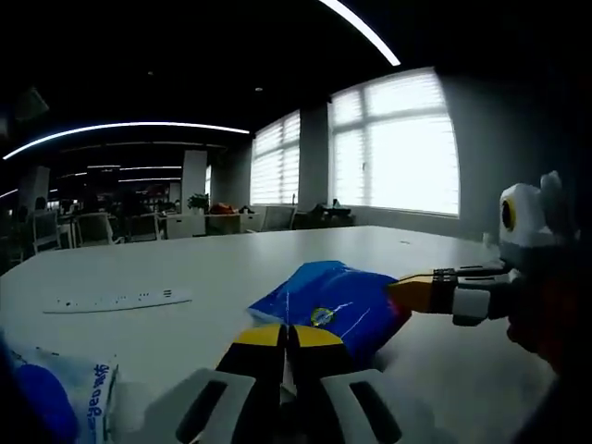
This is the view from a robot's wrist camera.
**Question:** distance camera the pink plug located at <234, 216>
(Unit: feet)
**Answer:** No pink plug visible

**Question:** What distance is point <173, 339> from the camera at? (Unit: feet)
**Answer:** 0.5

